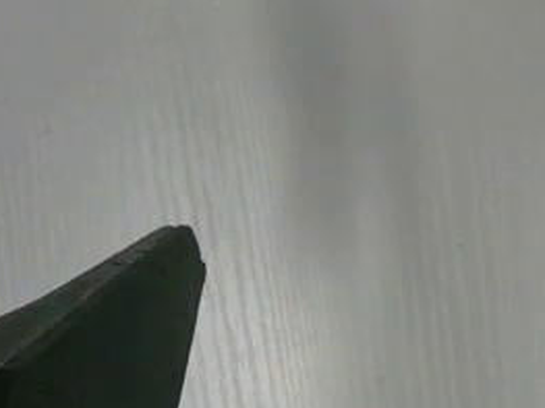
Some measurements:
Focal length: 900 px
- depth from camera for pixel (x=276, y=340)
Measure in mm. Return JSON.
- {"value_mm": 277}
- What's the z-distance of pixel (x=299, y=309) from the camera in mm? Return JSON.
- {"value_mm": 275}
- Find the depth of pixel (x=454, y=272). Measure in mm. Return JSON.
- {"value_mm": 267}
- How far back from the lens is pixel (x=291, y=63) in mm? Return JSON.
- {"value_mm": 265}
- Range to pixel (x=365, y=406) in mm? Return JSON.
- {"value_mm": 276}
